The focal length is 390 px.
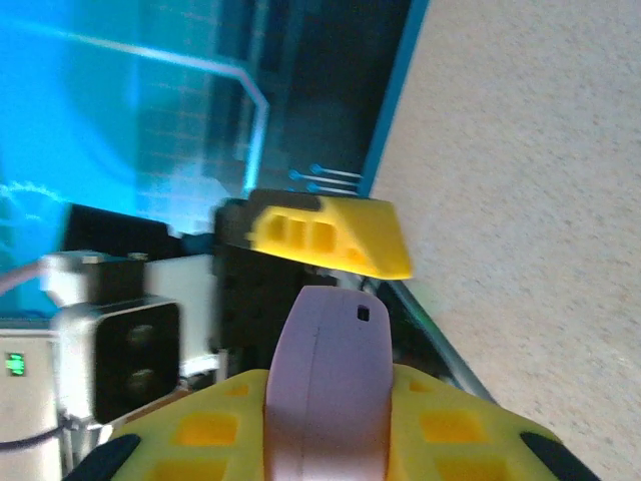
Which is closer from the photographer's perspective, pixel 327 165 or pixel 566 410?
pixel 566 410

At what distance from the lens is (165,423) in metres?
0.067

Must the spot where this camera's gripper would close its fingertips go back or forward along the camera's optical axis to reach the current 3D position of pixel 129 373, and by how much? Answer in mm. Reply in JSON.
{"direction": "forward", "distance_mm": 54}

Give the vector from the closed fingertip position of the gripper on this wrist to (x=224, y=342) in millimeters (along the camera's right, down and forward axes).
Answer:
(-47, 11, 90)

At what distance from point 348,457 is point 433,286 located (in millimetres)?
467

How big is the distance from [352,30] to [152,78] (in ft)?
1.094

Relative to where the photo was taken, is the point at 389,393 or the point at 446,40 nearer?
the point at 389,393

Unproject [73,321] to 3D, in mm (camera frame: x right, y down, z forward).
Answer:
(-87, 27, 137)

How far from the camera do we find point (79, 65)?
578 mm

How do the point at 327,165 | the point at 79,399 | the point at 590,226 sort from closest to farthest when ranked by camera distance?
the point at 79,399 → the point at 590,226 → the point at 327,165

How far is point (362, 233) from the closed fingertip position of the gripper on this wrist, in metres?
0.060

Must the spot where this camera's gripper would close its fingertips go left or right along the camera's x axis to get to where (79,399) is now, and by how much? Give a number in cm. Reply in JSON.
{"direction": "left", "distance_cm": 8.6}

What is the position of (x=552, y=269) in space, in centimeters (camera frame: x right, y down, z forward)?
(21.0, 2.2, 35.5)

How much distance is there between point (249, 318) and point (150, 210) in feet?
1.958

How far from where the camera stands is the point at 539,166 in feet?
1.238

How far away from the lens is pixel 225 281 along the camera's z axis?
0.180m

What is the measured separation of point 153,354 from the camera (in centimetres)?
15.5

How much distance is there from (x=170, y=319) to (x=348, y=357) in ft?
0.341

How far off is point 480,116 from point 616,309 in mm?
261

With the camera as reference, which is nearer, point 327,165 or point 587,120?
point 587,120

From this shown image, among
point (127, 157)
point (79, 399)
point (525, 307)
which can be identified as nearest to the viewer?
point (79, 399)

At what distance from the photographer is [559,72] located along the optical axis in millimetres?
365

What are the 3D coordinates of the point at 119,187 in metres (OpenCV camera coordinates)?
(-0.351, -0.098, 0.676)

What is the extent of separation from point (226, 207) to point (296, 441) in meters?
0.128

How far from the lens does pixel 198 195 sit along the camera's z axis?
719mm

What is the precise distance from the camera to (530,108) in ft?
1.288

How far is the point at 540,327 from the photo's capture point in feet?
1.183
